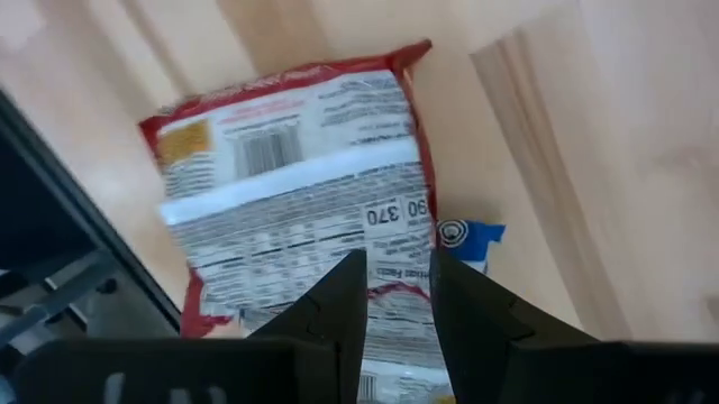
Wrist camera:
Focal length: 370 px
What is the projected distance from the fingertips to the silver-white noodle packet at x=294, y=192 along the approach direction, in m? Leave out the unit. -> 0.017
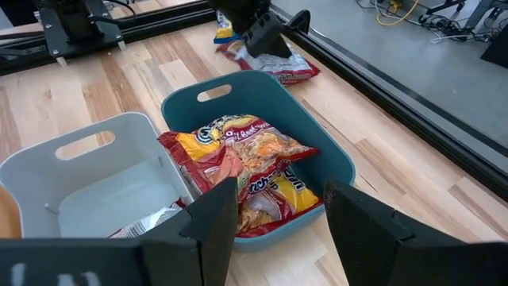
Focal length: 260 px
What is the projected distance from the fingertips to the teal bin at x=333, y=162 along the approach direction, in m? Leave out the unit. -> 0.158
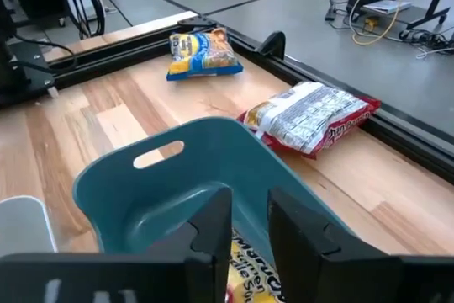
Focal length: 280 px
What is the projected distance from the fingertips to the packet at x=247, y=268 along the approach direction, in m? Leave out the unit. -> 0.056
